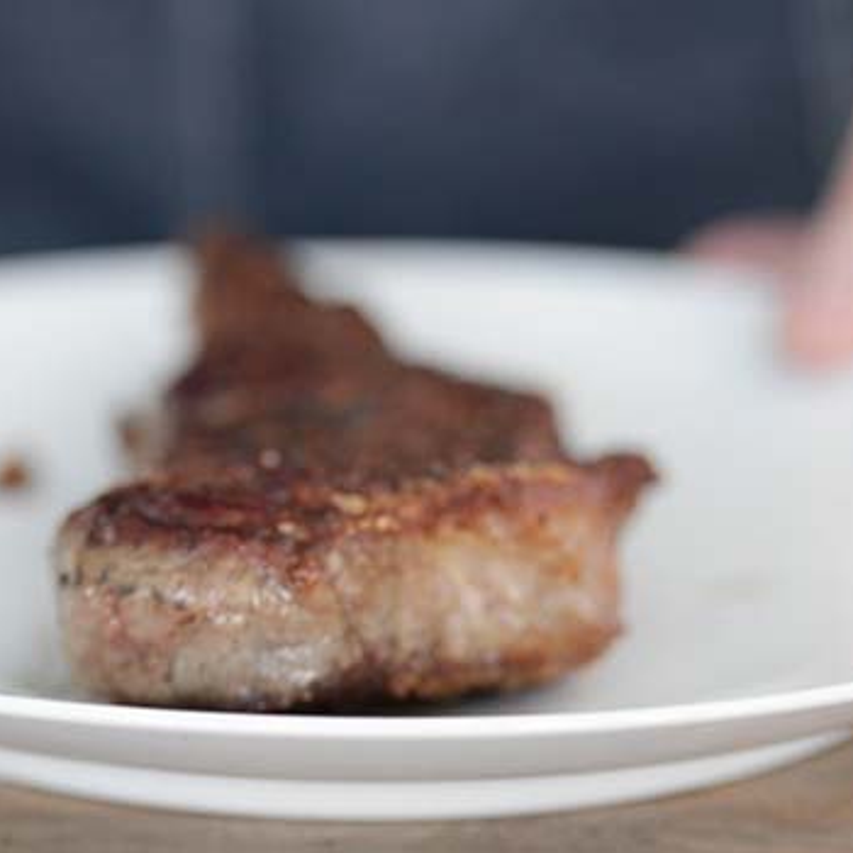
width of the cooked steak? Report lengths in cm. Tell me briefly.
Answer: Approximately 8.5 cm.
